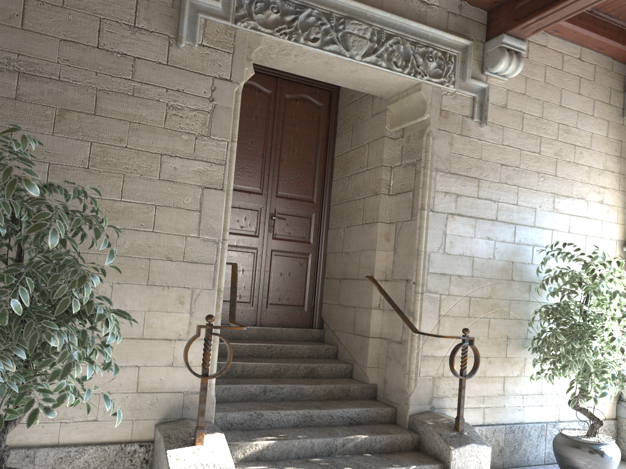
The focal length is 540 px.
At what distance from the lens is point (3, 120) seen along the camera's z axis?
8.18 ft

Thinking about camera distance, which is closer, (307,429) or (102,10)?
(102,10)

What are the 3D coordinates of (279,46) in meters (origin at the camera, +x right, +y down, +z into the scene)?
(-0.20, -1.24, 3.16)

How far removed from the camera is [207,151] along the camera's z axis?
9.53 ft

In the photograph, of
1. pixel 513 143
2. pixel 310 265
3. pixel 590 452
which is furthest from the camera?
pixel 310 265

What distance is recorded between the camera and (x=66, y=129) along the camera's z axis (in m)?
2.61

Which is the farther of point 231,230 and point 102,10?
point 231,230

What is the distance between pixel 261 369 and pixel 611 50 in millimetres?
3577

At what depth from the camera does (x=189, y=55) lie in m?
2.87

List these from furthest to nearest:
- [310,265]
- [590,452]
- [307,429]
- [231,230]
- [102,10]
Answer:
[310,265]
[231,230]
[590,452]
[307,429]
[102,10]

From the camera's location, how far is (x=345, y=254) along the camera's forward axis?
4211 mm

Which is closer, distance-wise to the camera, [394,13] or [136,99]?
[136,99]

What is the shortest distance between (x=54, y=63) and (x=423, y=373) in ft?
8.95

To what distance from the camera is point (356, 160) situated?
13.8 feet

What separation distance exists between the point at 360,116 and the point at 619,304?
2241 millimetres

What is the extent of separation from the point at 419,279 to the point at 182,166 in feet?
5.39

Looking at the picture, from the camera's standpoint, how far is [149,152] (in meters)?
2.77

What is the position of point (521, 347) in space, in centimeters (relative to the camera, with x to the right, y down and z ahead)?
(149, 63, 387)

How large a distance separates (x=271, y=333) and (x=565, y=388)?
227 cm

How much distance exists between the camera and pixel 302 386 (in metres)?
3.54

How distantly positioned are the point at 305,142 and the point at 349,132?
1.24 ft

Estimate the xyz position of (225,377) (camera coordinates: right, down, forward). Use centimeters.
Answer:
(-58, 78, 358)

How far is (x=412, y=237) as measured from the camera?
3.59 meters
